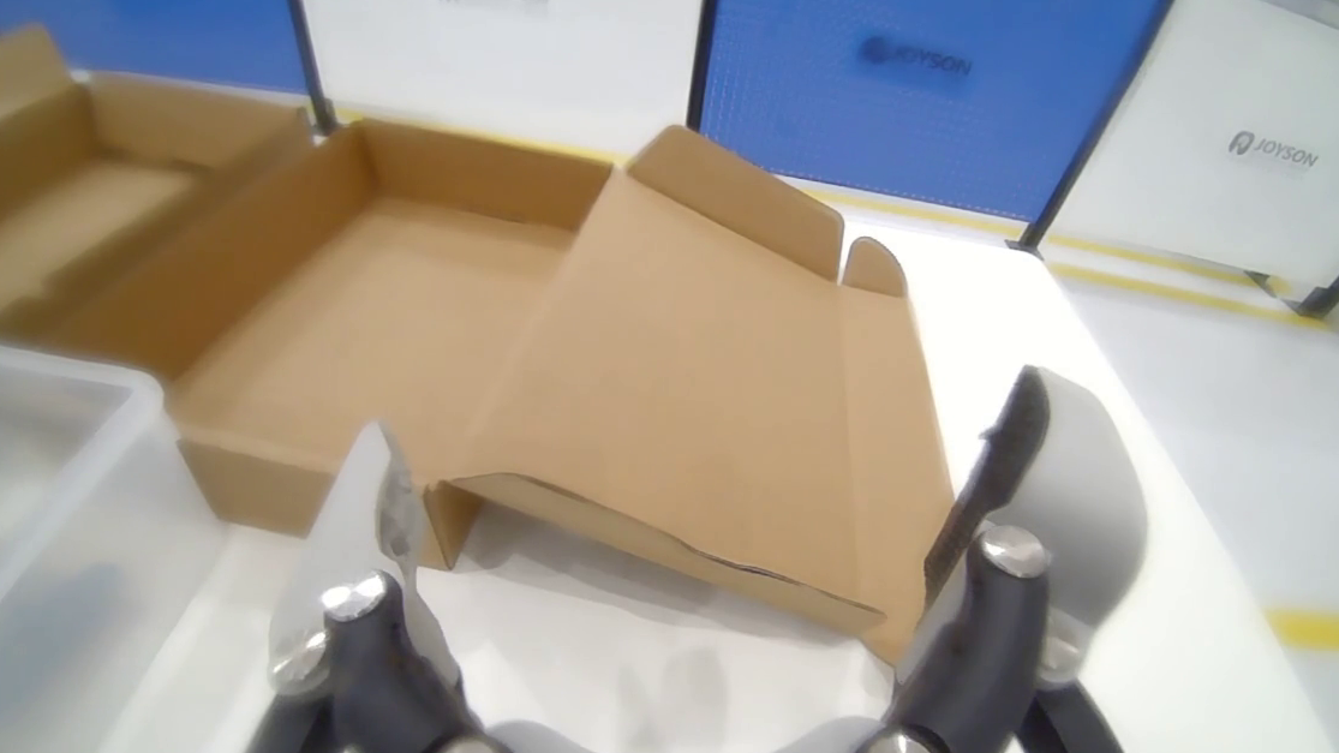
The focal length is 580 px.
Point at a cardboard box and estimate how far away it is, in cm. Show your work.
Position in the image: (643, 356)
Opposite edges: (145, 259), (935, 424)
Span in the image = sqrt((935 - 145)**2 + (424 - 259)**2) = 807 px
Physical span ~ 48.8 cm
Distance from the camera = focal length * physical span / span in the image = 580 * 48.8 / 807 = 35.1 cm
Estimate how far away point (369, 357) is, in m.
0.362
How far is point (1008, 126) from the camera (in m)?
2.237
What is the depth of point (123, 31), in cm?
212.6
